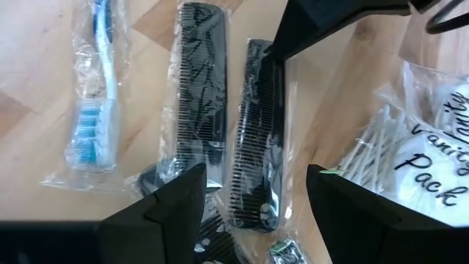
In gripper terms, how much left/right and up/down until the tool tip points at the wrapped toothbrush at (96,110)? Left: 8.5 cm / up: 2.2 cm.
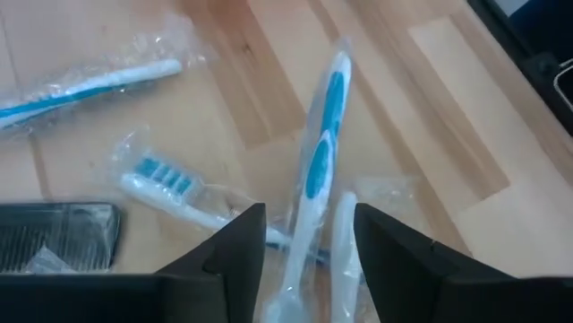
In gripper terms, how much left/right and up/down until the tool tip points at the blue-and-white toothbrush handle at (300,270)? Left: 0.5 cm / down: 2.8 cm.
